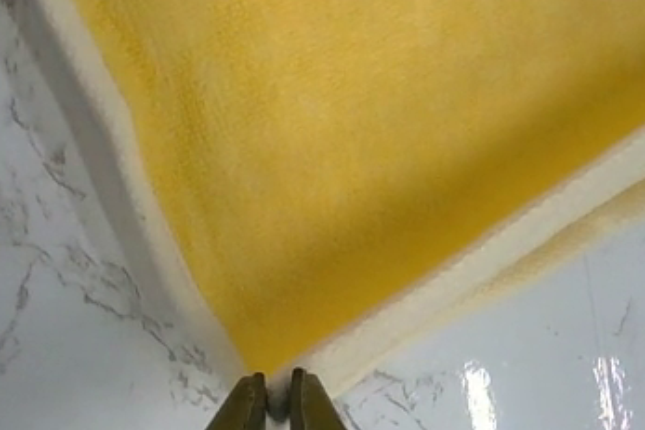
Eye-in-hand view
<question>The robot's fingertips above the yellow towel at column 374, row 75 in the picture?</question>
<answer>no</answer>
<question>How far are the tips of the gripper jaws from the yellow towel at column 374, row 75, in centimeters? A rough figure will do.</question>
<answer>8 centimeters</answer>
